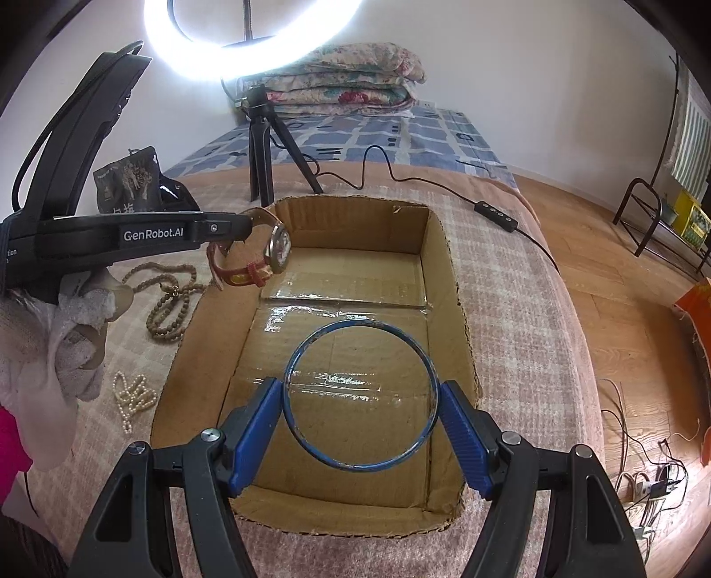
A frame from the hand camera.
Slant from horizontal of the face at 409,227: 87°
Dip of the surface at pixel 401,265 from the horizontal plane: 1°
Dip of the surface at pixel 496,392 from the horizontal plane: 0°
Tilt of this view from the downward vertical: 44°
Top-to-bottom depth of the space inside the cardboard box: 57 millimeters
